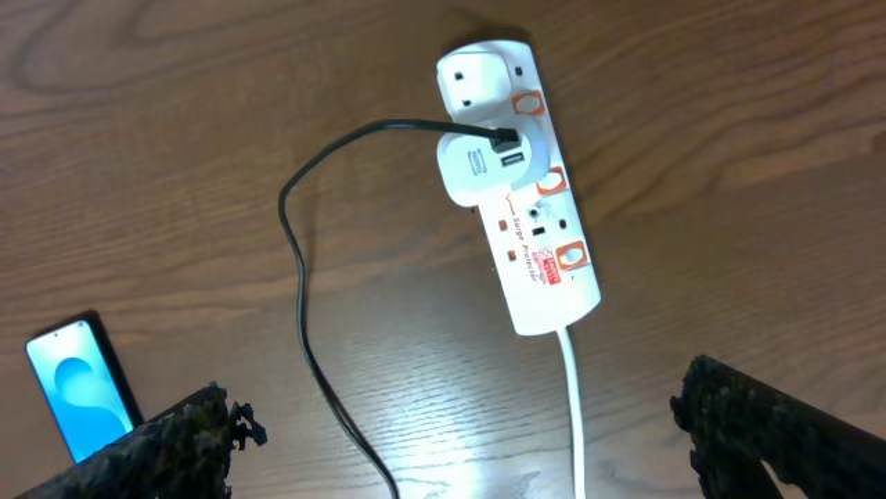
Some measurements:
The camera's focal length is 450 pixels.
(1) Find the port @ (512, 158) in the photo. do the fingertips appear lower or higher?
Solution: lower
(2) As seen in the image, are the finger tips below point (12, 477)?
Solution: no
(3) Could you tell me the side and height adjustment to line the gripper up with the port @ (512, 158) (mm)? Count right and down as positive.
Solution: (44, -6)
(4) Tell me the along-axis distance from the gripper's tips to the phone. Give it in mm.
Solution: 236
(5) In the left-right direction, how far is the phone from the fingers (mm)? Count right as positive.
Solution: -319
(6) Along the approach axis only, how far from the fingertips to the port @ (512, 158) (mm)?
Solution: 204
